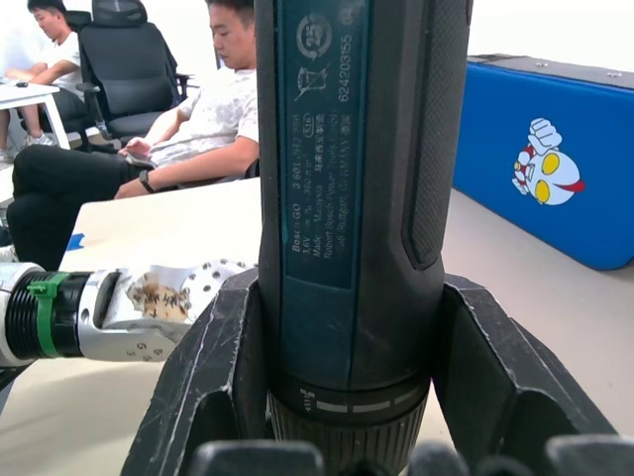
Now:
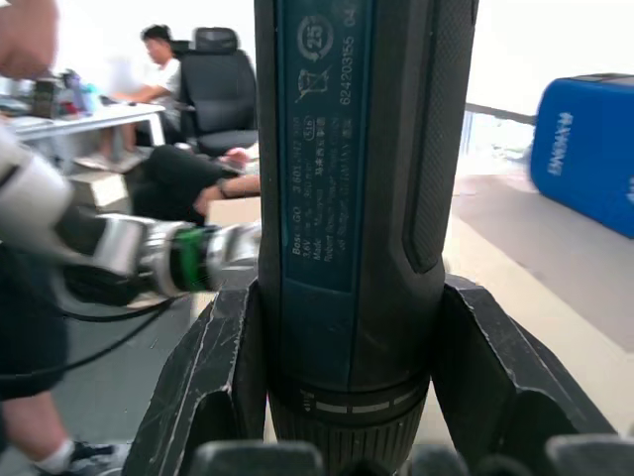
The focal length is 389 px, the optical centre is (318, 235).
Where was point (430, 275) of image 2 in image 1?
on the gripper
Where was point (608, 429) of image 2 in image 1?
on the gripper
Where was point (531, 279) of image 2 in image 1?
hidden
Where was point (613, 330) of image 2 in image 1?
hidden
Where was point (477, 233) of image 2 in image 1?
hidden
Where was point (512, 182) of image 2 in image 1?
hidden
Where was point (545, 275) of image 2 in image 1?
hidden
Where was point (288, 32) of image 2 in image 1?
on the gripper
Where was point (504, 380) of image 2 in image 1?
on the gripper
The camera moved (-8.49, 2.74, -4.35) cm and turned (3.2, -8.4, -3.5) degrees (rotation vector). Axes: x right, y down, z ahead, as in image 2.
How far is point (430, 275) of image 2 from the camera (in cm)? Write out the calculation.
Match in image 1: it moves with the camera, so can't triangulate
Depth by eye ≈ 7.0 cm
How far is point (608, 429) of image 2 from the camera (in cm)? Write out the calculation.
Match in image 1: it moves with the camera, so can't triangulate
Depth by eye ≈ 5.3 cm
